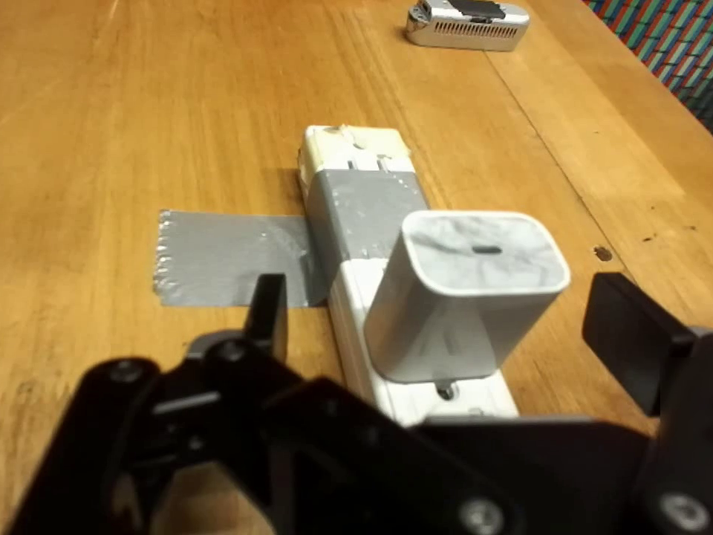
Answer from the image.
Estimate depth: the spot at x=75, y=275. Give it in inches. 7.5 inches
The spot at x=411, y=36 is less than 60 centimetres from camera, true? yes
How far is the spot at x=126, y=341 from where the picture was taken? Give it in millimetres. 179 millimetres
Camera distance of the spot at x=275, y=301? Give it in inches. 5.2 inches
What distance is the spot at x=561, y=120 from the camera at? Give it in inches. 13.6 inches
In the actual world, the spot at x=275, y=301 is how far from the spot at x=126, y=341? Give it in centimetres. 7.5 centimetres
